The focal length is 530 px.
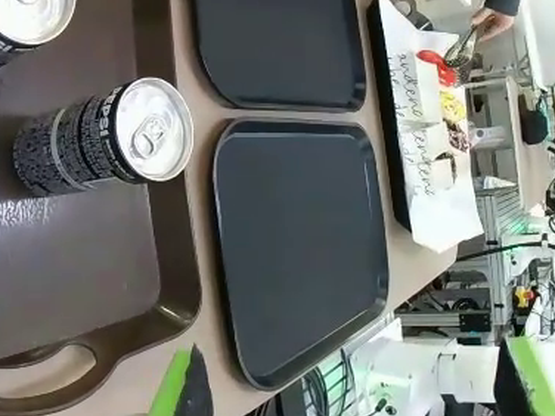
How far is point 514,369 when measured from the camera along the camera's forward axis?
111mm

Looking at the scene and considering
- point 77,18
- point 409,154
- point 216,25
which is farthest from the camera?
point 409,154

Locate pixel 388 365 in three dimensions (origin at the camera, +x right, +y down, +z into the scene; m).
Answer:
(0.237, 0.344, 1.106)

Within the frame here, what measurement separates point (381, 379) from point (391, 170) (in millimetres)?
503

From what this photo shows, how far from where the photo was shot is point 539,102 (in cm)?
267.7

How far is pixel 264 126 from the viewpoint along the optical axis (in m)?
0.54

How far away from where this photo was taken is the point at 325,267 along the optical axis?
617 millimetres

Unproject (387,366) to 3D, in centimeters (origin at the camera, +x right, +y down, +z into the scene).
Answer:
(23.3, 34.5, 110.1)

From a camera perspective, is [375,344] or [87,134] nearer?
[87,134]

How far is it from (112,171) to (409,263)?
679 millimetres

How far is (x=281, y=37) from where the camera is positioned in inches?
22.40

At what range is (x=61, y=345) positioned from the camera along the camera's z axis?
0.33 meters

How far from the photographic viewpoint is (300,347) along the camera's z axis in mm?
564

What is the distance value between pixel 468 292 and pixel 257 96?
8.783 ft

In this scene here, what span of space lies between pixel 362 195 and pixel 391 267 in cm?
14.8

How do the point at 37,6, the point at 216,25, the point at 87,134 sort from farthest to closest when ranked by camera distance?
the point at 216,25, the point at 87,134, the point at 37,6

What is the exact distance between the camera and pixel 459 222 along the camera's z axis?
0.97 metres

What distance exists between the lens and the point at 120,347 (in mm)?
351

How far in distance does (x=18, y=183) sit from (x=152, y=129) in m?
0.12

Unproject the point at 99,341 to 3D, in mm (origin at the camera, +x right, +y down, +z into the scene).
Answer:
(-124, 91, 346)

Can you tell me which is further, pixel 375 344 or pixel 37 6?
pixel 375 344

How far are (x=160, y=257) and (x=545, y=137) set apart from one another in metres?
2.71

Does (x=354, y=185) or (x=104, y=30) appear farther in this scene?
(x=354, y=185)
